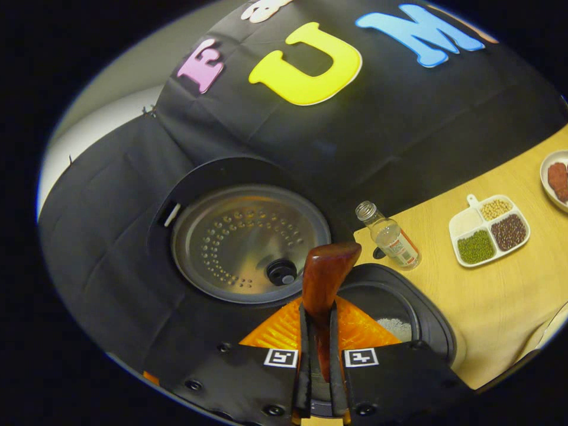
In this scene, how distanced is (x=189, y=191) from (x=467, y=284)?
17.51 inches

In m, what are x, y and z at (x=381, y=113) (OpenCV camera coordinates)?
(0.268, -0.337, 0.426)

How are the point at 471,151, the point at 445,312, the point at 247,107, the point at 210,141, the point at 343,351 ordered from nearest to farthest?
the point at 343,351
the point at 445,312
the point at 471,151
the point at 247,107
the point at 210,141

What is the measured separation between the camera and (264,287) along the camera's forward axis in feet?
0.780

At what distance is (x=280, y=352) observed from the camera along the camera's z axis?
0.203 feet

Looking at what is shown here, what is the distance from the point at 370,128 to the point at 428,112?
0.195 meters

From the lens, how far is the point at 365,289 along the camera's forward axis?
208 mm

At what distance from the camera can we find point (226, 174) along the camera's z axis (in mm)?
158

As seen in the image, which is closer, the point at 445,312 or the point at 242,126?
the point at 445,312

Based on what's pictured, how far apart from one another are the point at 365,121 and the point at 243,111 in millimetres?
477

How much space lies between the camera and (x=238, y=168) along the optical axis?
157 millimetres

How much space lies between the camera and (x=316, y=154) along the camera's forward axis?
0.613 metres

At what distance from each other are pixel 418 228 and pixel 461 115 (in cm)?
42.4

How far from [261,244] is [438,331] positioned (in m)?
0.222

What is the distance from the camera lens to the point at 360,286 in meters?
0.217

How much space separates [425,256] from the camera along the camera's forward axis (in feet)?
1.116

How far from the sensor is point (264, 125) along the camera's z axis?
0.646 metres

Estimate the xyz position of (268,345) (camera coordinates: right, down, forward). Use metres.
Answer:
(-0.012, 0.074, 0.073)

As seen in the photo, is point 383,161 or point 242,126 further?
point 242,126

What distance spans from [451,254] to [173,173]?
3.695 ft

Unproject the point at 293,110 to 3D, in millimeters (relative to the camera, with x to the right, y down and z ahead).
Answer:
(16, -392, 558)

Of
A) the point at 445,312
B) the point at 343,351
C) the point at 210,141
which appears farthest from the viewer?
the point at 210,141

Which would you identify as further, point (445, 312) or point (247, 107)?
point (247, 107)
